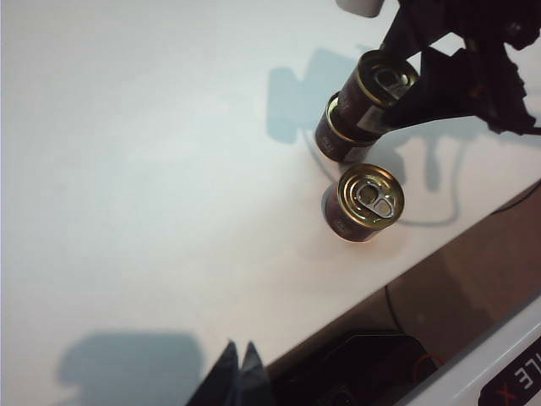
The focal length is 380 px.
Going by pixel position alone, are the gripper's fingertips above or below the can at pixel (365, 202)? below
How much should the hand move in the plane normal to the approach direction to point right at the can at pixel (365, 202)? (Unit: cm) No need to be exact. right by 7 cm / down by 6 cm
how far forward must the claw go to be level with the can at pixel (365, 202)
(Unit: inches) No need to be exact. 8 in
